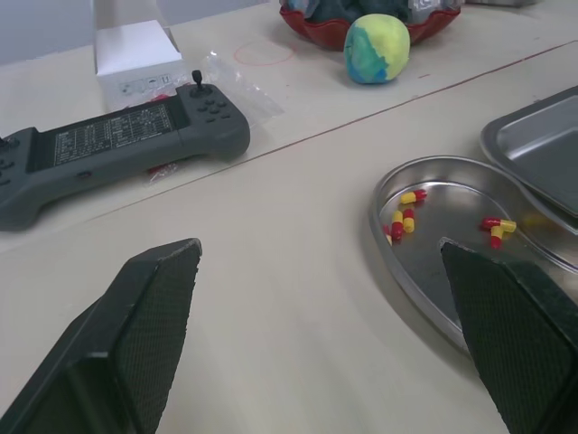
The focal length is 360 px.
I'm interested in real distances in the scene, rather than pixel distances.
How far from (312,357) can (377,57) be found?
303mm

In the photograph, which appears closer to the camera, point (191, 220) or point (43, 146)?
point (191, 220)

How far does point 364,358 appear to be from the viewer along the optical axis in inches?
7.19

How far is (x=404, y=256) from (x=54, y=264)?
24.0 centimetres

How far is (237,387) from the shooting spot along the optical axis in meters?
0.178

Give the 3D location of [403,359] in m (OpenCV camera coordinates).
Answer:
(0.057, 0.071, 0.181)

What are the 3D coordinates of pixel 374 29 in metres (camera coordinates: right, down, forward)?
(0.082, -0.189, 0.345)

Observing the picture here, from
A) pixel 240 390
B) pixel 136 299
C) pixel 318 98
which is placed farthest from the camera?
pixel 318 98

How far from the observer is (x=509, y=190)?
245 mm

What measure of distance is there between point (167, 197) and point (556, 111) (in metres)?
0.343

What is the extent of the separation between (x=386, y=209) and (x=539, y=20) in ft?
1.475

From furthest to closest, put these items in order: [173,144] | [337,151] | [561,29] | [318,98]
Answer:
[561,29] → [318,98] → [337,151] → [173,144]

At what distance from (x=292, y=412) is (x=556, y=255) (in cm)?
18.7

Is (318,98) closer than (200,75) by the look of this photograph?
No

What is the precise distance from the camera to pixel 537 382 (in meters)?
0.063

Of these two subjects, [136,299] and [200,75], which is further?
[200,75]

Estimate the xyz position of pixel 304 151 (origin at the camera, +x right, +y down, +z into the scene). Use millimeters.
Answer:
(12, -61, 315)

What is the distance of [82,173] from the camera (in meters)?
0.266

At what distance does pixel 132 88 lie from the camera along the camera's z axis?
33.9 centimetres

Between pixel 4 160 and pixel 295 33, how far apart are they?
1.318ft

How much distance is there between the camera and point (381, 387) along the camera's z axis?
17.2 cm

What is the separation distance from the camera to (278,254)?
23.4 cm

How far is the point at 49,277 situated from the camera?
0.239 metres
